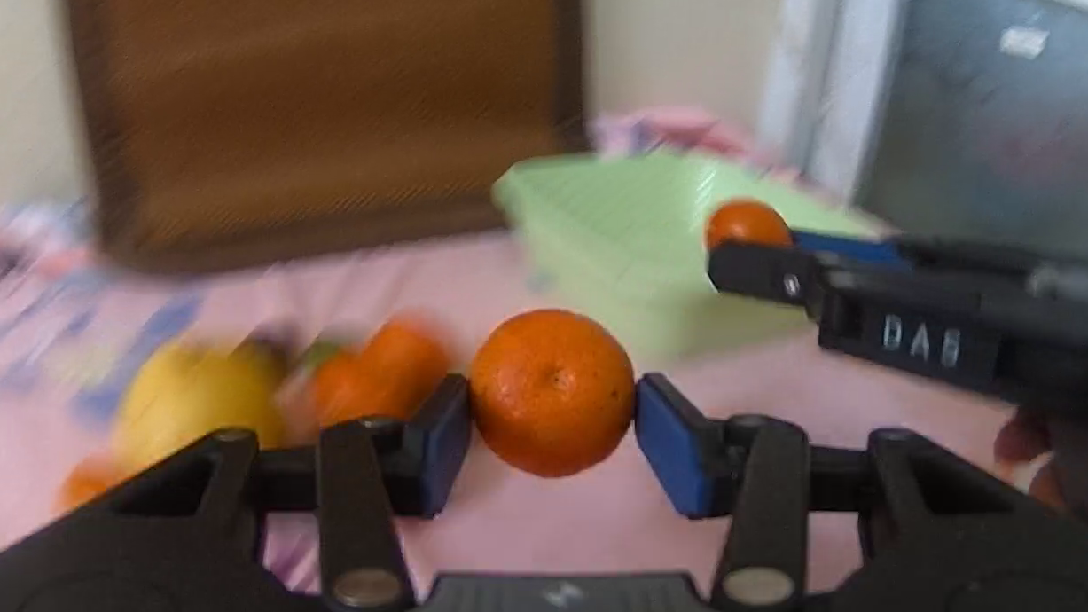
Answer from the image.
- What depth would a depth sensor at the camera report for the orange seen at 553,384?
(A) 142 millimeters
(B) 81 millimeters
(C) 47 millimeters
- A
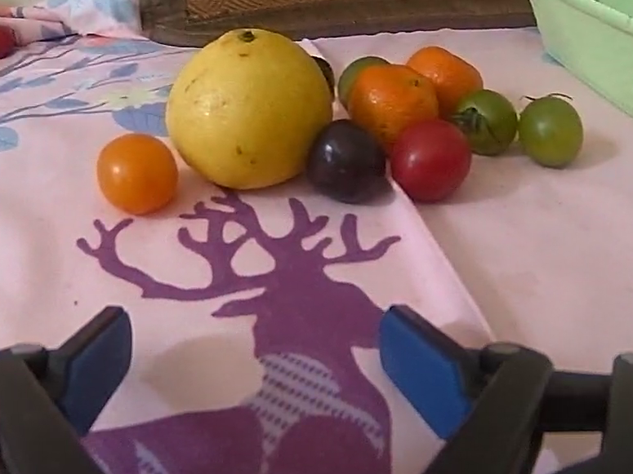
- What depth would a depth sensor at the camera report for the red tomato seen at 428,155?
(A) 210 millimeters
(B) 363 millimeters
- A
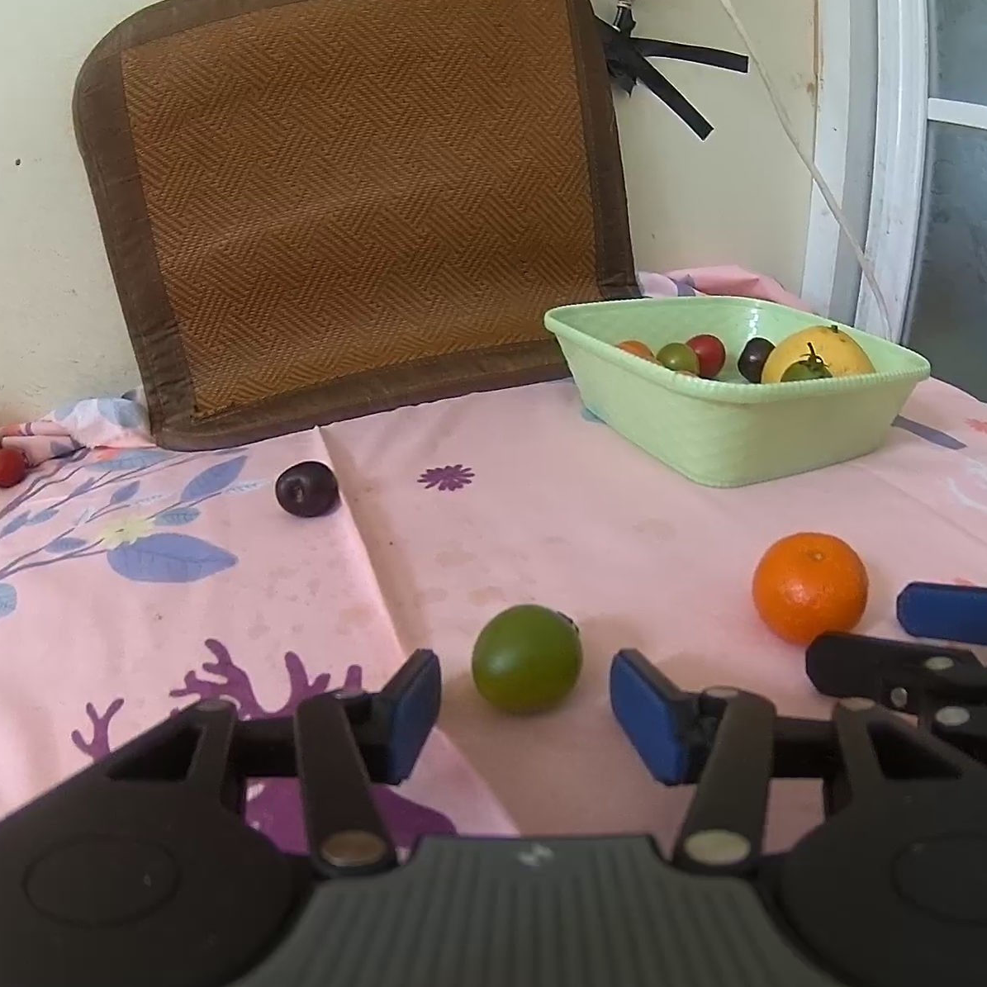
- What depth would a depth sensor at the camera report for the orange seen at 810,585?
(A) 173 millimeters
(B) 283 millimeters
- A
